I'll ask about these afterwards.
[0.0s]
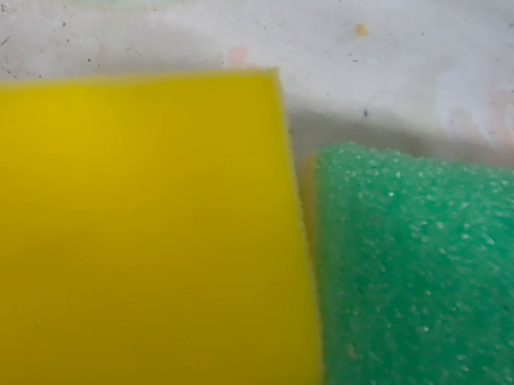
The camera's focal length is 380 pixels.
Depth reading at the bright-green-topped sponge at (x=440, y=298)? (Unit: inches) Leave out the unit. 4.9
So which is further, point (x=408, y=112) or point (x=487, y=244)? point (x=408, y=112)
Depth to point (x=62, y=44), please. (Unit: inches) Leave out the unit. 5.7
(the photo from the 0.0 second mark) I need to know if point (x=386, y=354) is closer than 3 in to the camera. nope
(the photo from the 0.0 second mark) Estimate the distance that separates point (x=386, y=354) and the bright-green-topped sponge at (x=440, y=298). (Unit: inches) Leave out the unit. 0.8
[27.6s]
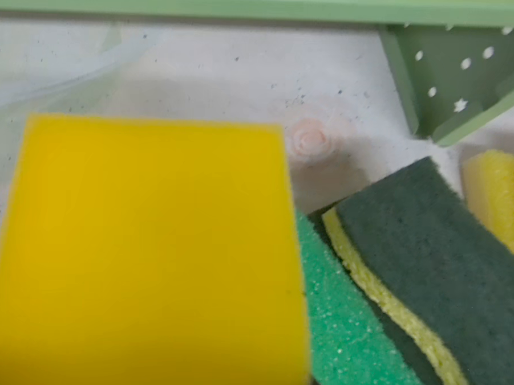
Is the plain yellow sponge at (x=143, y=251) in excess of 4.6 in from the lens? nope
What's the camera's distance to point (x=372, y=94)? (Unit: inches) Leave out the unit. 12.6
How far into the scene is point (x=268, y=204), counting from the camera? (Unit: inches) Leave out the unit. 3.7
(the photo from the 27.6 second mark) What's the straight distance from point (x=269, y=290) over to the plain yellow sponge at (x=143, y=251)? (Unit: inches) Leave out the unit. 1.1
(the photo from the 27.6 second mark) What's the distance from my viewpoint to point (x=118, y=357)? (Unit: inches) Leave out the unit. 2.9
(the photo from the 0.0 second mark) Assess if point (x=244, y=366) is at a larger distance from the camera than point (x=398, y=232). nope
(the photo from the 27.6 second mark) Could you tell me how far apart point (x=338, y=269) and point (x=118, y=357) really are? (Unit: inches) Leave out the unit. 6.0
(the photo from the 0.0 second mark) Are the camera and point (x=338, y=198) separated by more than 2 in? yep
